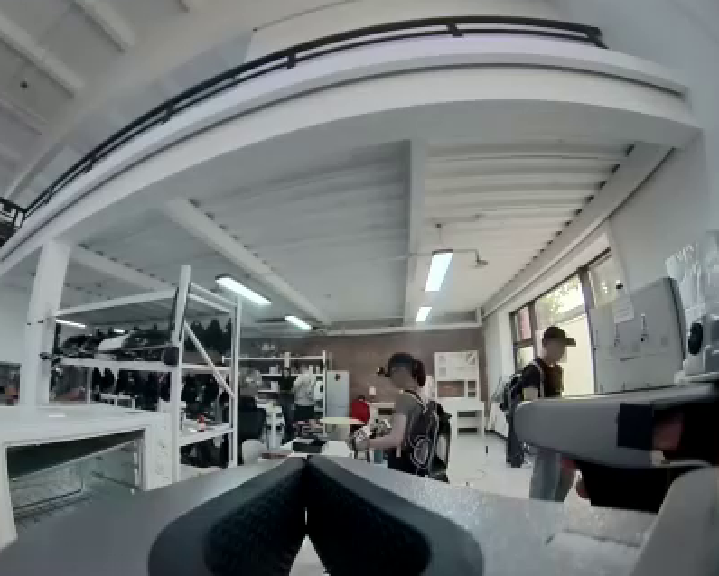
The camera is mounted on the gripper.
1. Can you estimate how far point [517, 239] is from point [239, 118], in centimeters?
Estimated: 306.6 cm.
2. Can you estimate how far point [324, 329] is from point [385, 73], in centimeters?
Estimated: 417.0 cm.
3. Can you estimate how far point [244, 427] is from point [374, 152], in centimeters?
Estimated: 272.4 cm.
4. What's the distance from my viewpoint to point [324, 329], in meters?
Estimated at 4.948 m.
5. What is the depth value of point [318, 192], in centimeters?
Around 221.7 cm.
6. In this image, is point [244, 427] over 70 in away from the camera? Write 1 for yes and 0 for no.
1
